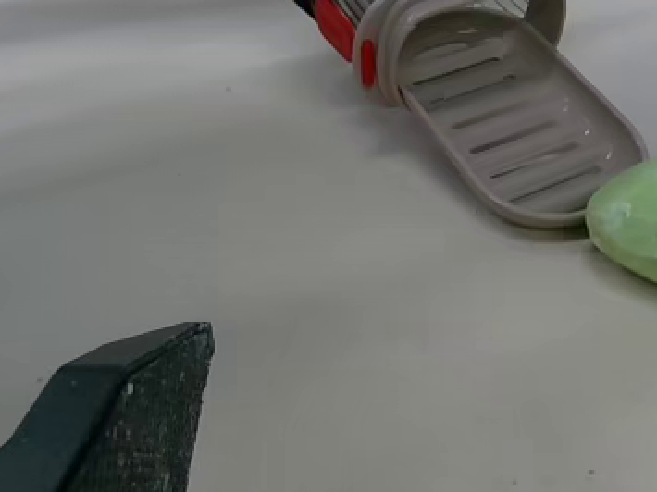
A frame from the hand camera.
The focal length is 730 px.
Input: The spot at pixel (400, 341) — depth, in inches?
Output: 6.3 inches
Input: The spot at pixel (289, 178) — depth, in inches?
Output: 8.9 inches
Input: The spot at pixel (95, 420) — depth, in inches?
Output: 2.7 inches
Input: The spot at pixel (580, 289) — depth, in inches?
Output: 6.7 inches
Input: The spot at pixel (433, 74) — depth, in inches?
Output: 9.0 inches
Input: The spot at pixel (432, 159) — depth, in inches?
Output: 9.0 inches
